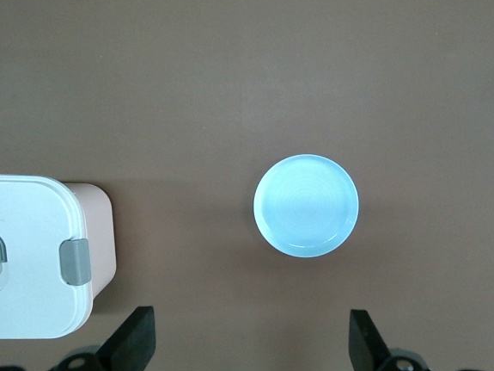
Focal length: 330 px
To centre the white lidded box at 33,256 in the photo, should the camera be panned right or left? -> left
Rotating the image by a half turn, which half holds the white lidded box at 33,256, left or right? -> right
